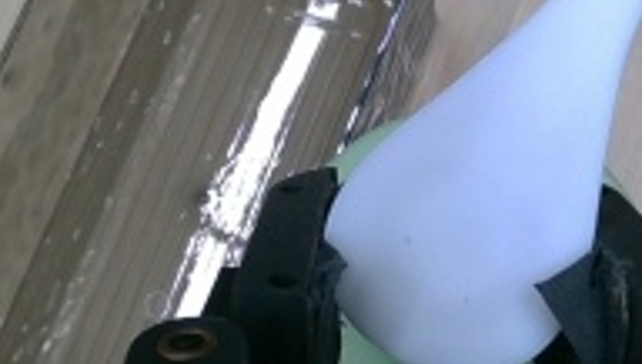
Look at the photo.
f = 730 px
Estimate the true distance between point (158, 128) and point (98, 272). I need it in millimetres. around 77 millimetres
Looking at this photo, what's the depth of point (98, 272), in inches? around 14.3 inches
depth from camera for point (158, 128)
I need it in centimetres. around 37.4 centimetres
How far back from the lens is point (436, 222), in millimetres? around 90 millimetres
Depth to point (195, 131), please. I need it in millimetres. around 370 millimetres
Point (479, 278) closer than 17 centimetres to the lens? yes
